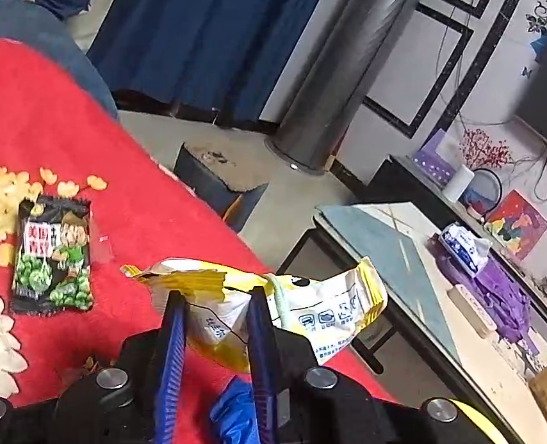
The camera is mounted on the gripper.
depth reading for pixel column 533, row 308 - 1.54 metres
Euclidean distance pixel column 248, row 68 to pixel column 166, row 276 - 2.14 metres
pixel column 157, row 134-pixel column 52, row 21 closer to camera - pixel column 52, row 21
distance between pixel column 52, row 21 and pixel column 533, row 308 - 2.24 metres
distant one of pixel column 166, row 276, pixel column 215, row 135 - pixel column 215, row 135
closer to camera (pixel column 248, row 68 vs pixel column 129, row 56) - pixel column 129, row 56
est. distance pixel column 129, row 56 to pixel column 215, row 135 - 0.70 metres
